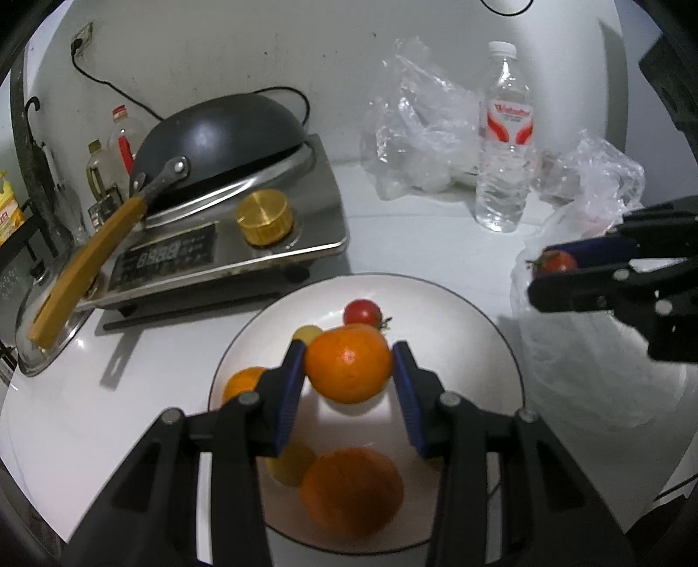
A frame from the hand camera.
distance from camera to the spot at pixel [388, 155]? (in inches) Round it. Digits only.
13
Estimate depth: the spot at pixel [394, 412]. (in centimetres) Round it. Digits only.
14
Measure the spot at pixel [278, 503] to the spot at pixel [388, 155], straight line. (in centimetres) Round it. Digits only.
37
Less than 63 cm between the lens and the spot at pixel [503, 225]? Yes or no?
Yes
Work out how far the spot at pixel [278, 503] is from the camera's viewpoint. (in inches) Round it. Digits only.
4
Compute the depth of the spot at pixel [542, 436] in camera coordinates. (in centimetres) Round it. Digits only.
5
